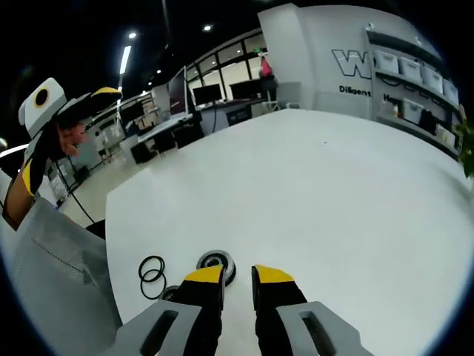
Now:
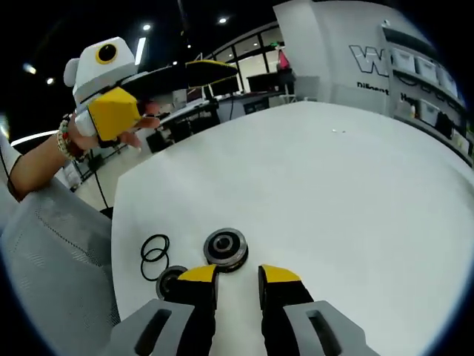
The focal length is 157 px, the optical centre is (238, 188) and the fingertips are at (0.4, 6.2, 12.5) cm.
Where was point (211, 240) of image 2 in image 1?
[202, 262]
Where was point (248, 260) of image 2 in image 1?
[236, 278]
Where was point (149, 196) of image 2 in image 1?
[140, 216]
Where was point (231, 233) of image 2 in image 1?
[220, 255]
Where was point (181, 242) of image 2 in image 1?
[175, 262]
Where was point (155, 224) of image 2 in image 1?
[148, 244]
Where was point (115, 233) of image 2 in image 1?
[110, 253]
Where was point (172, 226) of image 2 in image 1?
[165, 246]
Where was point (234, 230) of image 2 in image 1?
[222, 251]
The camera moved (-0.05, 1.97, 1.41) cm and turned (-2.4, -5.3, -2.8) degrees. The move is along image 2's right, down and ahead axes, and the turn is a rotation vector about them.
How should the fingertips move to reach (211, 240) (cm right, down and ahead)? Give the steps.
In image 1: (202, 262)
Lens distortion: too large to triangulate
Estimated depth ≈ 14.6 cm
Right of the camera ≈ -2.7 cm
Down from the camera ≈ 5.1 cm
From the fingertips = (right, down, depth) − fingertips = (-2.7, 5.1, 14.6) − (0.4, 6.2, 12.5) = (-3.1, -1.1, 2.1) cm
Between the fingers? no
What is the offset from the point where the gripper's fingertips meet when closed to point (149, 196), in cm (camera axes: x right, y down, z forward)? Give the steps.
In image 1: (140, 216)
Lens distortion: too large to triangulate
Estimated depth ≈ 27.6 cm
Right of the camera ≈ -17.7 cm
Down from the camera ≈ 1.7 cm
From the fingertips = (right, down, depth) − fingertips = (-17.7, 1.7, 27.6) − (0.4, 6.2, 12.5) = (-18.1, -4.5, 15.1) cm
Between the fingers? no
